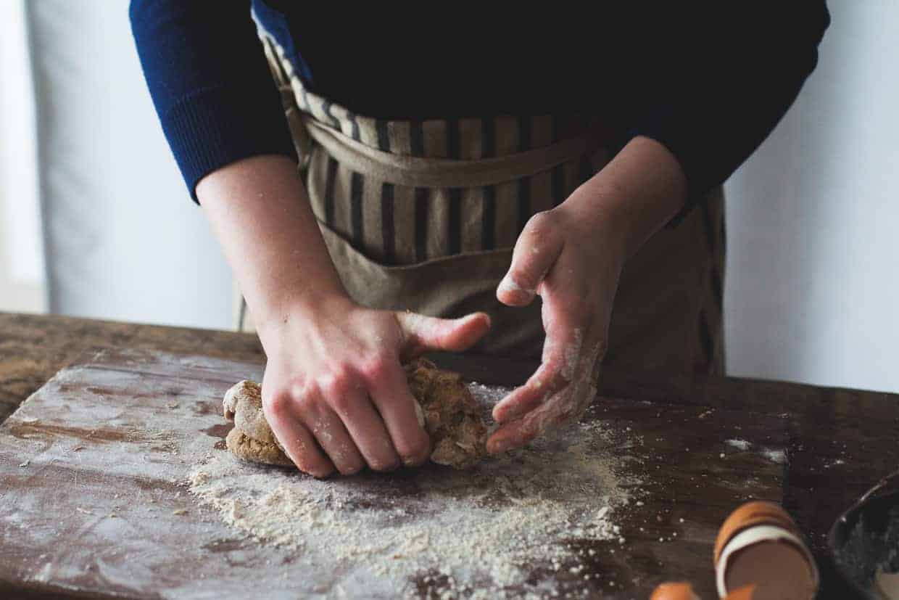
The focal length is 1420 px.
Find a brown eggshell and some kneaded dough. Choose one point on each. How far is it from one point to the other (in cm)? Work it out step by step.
Brown eggshell: pixel (752, 520), depth ≈ 74.6 cm
Kneaded dough: pixel (431, 412), depth ≈ 88.4 cm
Gap across the image ≈ 17.7 cm
Depth gap = 88.4 - 74.6 = 13.8 cm
Total distance = √(gap across the image² + depth gap²) = √(17.7² + 13.8²) = 22.4 cm
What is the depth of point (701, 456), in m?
0.904
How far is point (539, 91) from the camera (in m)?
1.025
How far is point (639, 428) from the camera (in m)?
0.940
